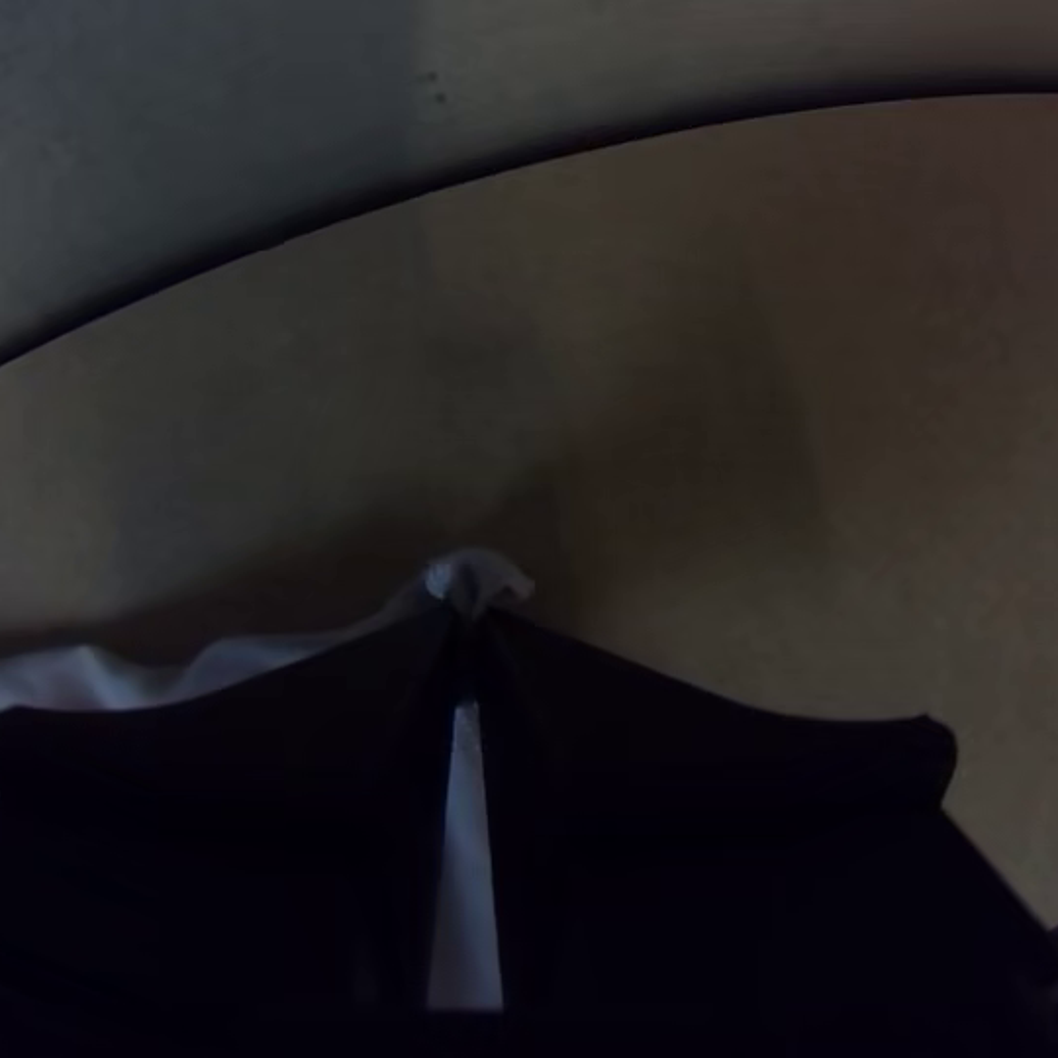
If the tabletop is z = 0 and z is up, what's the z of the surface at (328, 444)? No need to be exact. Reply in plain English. It's 0 centimetres up.
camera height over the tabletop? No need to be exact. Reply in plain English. It's 12 centimetres up.
